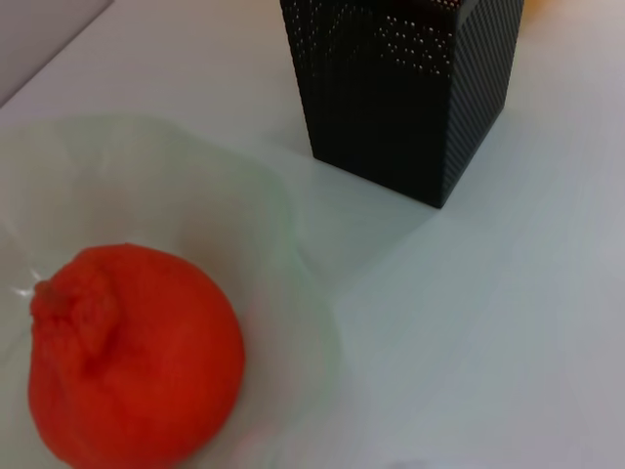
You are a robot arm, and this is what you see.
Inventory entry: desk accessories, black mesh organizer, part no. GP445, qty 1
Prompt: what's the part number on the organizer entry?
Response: GP445

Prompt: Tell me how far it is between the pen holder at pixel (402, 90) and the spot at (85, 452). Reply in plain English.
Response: About 171 millimeters, straight-line.

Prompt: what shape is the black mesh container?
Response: It's boxy, with flat sides and sharp corners.

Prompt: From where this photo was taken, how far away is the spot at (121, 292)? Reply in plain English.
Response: It's roughly 211 millimeters from the lens.

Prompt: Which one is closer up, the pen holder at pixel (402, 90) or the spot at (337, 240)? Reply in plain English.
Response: The pen holder at pixel (402, 90), it seems.

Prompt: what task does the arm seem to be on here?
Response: Probably picking up or placing the red fruit-like item in the pale green bowl.

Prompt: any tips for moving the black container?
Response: Grip opposite sides lightly, keep it upright

